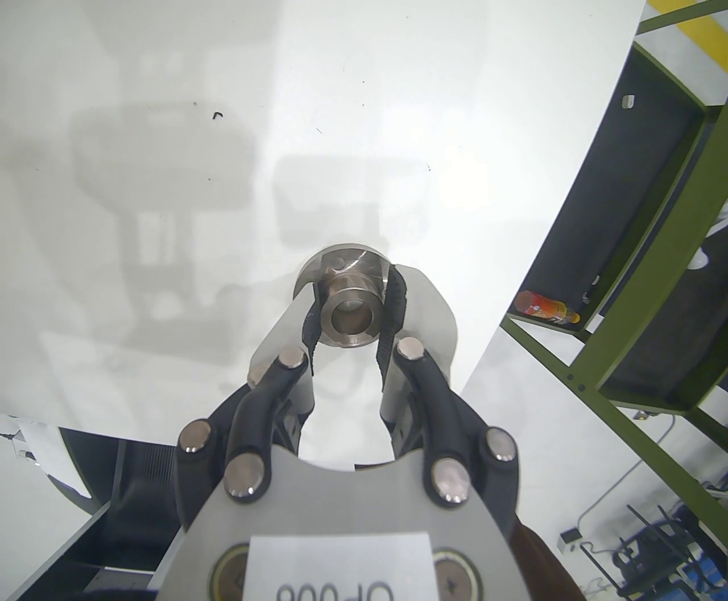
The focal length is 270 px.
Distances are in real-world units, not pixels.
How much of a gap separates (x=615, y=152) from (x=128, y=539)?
1.42 meters

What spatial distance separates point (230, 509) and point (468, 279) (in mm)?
137

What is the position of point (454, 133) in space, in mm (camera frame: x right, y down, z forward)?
(43, -68, 116)

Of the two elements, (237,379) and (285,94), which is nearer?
(285,94)

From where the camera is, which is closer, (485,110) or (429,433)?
(429,433)

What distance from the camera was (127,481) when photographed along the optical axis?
55.8cm

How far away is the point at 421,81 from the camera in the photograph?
107 millimetres

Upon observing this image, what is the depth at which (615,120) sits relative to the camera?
0.57 m

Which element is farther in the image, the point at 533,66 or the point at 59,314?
the point at 59,314

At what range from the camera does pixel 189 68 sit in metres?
0.10

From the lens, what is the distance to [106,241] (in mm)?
121

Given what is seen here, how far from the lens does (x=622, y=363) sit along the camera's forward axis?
0.43 meters

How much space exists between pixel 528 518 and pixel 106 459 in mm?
2127

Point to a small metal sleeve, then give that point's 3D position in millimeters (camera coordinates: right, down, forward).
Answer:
(348, 316), at (-3, 12, 120)

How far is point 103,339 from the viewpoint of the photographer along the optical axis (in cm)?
14.2

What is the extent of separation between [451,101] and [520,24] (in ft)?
0.13

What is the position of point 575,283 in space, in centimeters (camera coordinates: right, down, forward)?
(62.8, -1.7, 74.8)

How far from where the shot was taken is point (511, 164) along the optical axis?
0.12m
